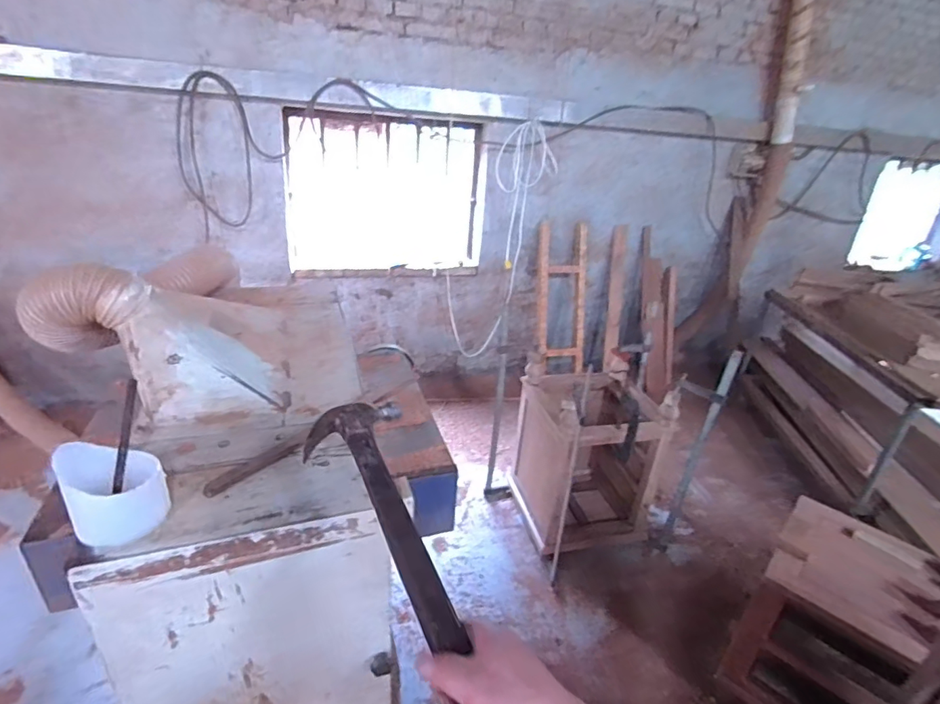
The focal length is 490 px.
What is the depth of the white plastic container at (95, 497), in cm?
57.4
